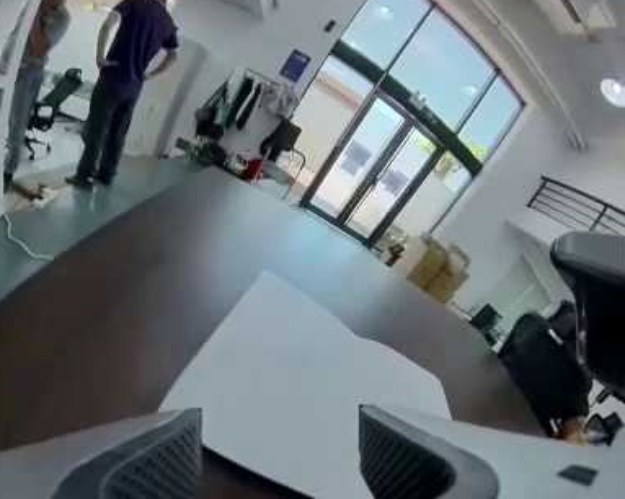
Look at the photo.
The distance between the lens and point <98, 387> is 0.5 ft.
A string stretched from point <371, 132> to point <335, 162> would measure 2.7 ft.
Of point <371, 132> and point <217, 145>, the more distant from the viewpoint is point <371, 132>.
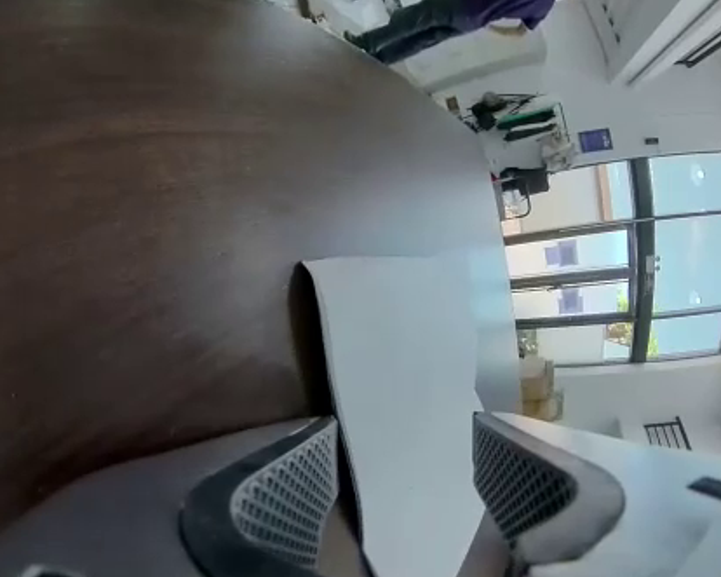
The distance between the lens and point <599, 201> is 9.3 ft.
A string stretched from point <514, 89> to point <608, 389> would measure 17.5 ft.
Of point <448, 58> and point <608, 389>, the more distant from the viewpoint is point <608, 389>.
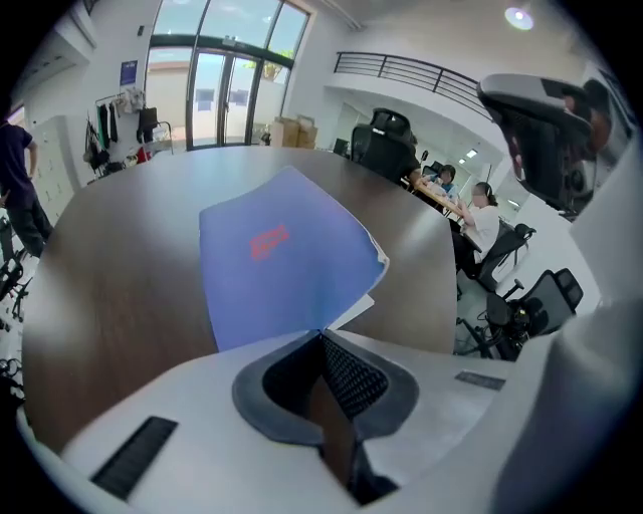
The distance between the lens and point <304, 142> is 11.9 ft.
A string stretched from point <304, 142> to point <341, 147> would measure 5.2 ft.
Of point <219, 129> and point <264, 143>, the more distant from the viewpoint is point <264, 143>.
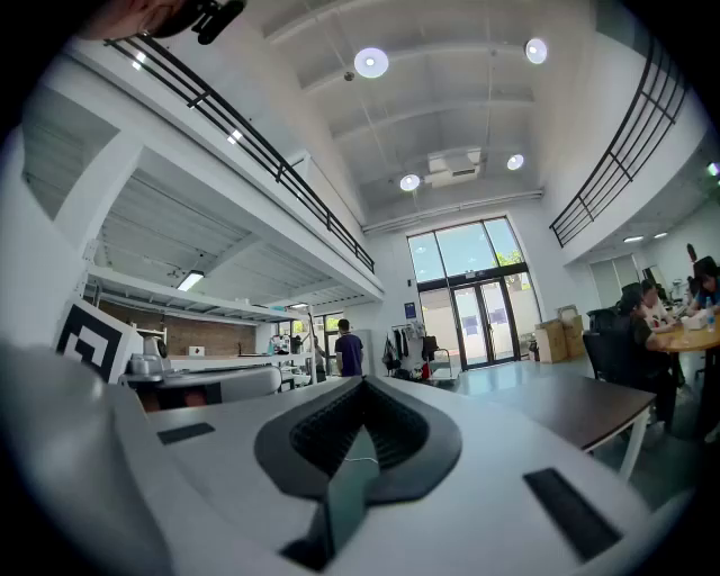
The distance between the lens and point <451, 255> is 16.5 ft.
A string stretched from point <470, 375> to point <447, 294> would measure 7.8 ft.
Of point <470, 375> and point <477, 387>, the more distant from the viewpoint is point <470, 375>.
